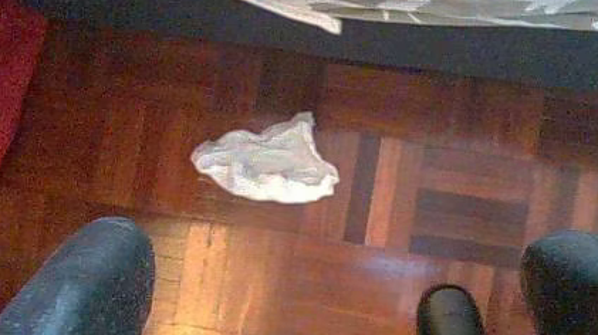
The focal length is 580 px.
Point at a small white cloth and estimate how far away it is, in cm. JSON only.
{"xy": [276, 165], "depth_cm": 67.0}
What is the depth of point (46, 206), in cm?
70.5
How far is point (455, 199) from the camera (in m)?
0.672
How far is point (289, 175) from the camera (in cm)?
66.9
